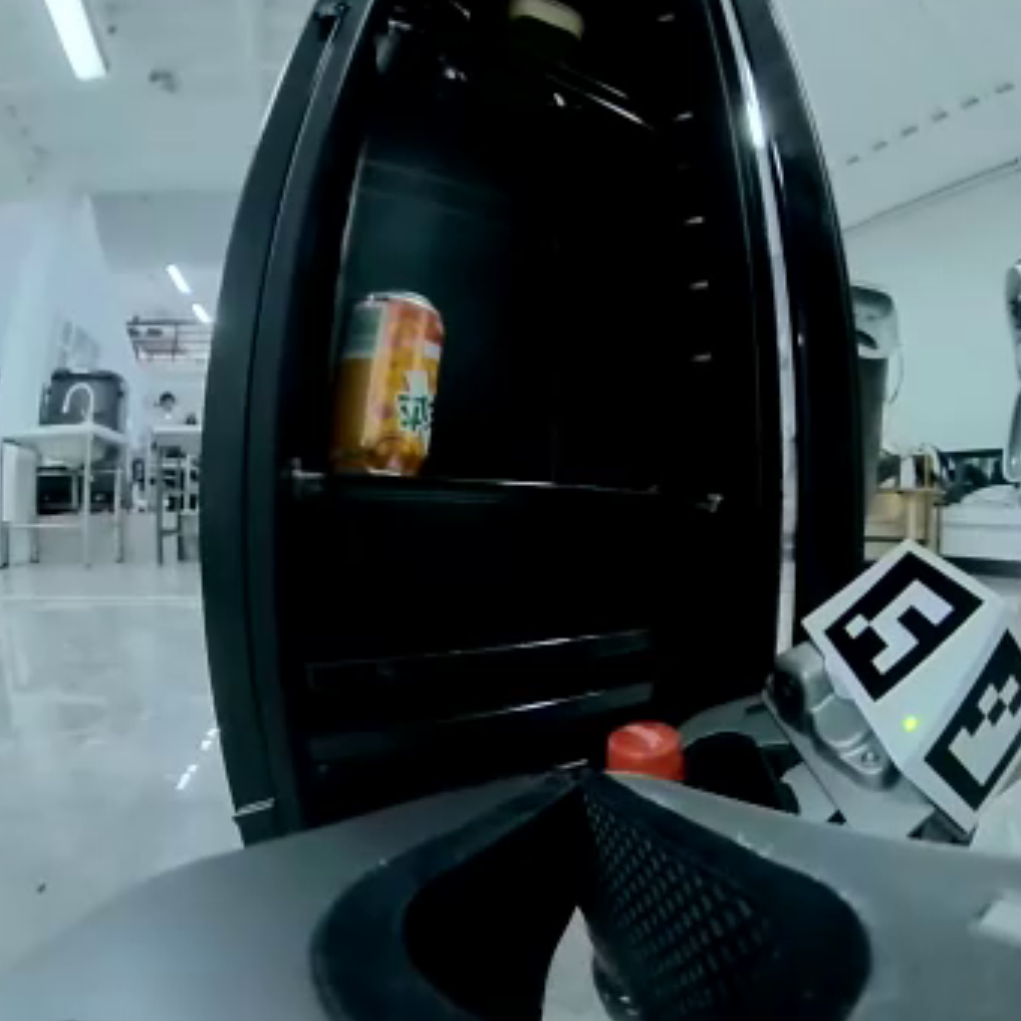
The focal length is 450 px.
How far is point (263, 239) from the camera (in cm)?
15.7
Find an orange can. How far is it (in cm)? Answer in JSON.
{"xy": [387, 387], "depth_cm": 24.2}
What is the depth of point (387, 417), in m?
0.243
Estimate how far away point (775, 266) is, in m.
0.337
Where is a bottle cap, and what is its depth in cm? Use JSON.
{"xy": [646, 751], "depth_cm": 16.3}
